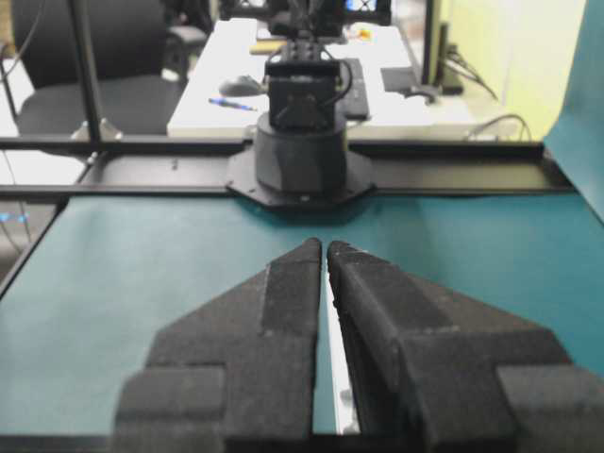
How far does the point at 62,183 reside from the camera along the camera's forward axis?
931mm

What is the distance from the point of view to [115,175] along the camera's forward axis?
0.973 meters

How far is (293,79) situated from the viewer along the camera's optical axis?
2.571 ft

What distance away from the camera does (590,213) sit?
84.7cm

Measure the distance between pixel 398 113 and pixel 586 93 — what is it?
0.404 metres

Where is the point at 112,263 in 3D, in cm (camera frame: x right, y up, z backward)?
(-22.6, -3.4, -74.8)

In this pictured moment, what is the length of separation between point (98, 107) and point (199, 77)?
17.62 inches

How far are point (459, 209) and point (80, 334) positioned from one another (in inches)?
20.63

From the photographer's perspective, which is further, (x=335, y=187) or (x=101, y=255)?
(x=335, y=187)

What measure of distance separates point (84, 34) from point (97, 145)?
18.5cm

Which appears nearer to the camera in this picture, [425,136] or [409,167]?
[409,167]

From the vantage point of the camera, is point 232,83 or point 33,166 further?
point 232,83

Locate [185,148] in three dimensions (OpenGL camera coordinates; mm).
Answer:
(-191, 147, -1038)

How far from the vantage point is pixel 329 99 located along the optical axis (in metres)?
0.794

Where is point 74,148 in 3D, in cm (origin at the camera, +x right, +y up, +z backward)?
(-38.7, 15.0, -105.7)

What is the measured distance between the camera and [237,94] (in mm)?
1325

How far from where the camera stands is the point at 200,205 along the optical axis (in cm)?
87.6

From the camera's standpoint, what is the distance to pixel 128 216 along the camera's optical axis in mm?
850

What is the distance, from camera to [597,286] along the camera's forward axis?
0.702 m

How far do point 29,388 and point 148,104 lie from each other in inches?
60.03

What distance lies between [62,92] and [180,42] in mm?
449

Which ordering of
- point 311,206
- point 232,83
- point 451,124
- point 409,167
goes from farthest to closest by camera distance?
point 232,83, point 451,124, point 409,167, point 311,206

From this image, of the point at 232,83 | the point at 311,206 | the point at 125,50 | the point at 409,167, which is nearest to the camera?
the point at 311,206
